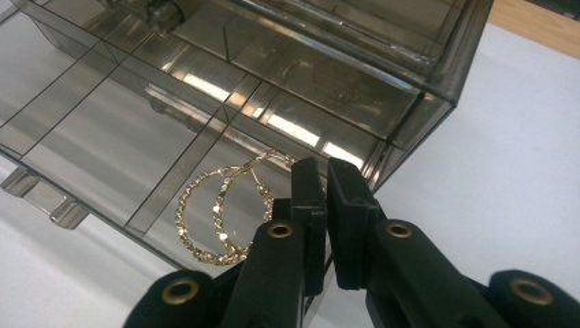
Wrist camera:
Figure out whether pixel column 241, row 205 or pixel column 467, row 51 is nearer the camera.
Pixel column 467, row 51
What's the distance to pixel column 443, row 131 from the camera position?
Approximately 8.1 in
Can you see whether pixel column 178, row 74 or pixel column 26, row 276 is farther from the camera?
Pixel column 178, row 74
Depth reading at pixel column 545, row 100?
Approximately 8.9 in
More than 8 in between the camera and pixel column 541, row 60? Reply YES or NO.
YES
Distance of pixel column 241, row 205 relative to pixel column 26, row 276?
Approximately 4.2 in
